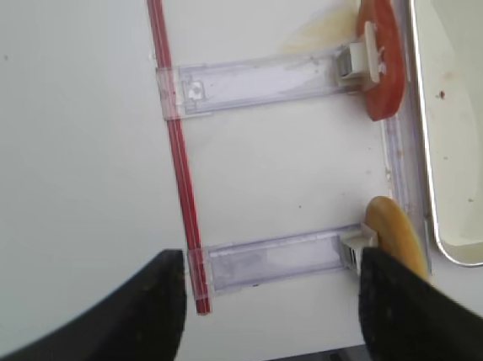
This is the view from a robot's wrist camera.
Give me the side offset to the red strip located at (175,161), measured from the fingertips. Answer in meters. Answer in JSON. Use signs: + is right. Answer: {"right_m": -0.072}
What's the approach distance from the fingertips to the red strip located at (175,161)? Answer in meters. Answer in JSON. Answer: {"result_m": 0.201}
